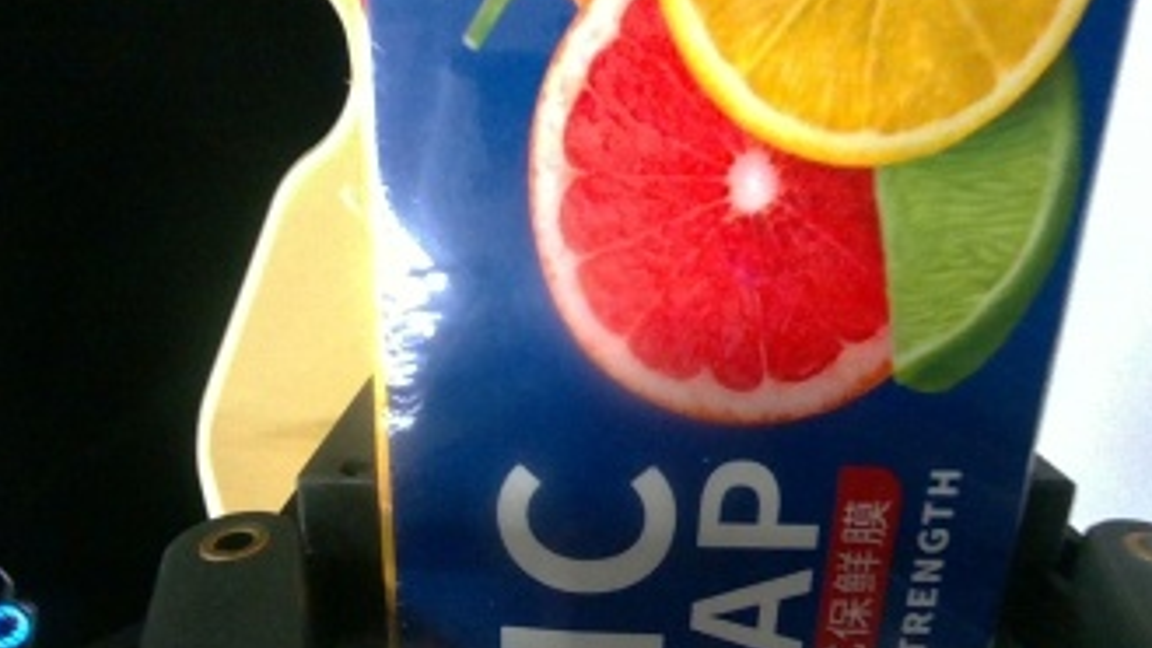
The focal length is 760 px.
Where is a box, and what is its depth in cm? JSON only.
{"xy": [723, 320], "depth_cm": 6.3}
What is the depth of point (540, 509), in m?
0.069
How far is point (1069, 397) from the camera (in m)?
0.228
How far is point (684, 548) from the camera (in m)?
0.070
